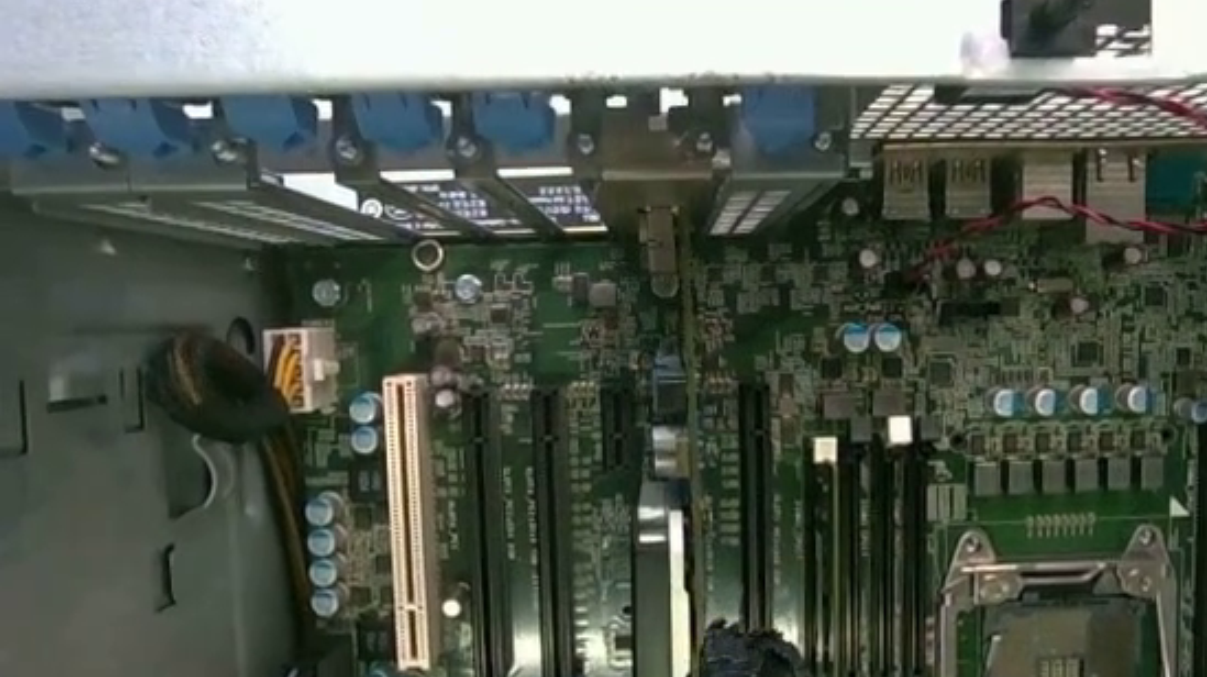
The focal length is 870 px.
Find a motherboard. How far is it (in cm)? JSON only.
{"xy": [858, 447], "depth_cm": 24.8}
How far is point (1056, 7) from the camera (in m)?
0.107
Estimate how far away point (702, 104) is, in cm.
14.7
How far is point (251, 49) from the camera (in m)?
0.105
